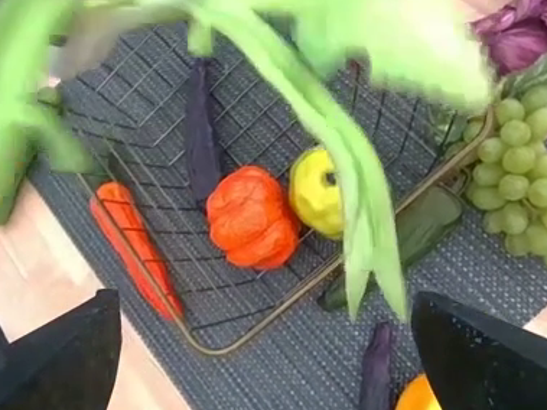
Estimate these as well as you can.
forward gap from the gripper tips along the gripper's pointing direction to the dark purple eggplant at (202, 147)	13 inches.
side offset from the jaws to the yellow fruit at (315, 204)	Right by 2 inches.
lateral correction for the dark purple eggplant at (202, 147)	Left.
measured depth of the yellow fruit at (315, 204)	13 inches.
